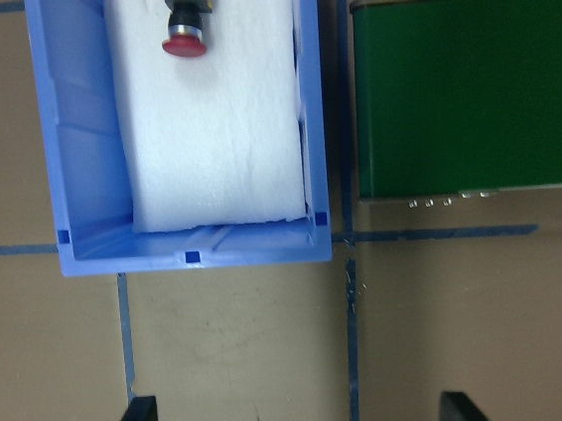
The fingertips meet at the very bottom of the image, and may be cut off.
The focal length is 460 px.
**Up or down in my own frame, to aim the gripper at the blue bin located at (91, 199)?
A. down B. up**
B. up

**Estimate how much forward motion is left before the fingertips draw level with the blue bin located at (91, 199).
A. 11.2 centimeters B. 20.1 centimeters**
B. 20.1 centimeters

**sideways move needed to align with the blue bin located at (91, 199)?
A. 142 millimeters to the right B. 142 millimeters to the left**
B. 142 millimeters to the left

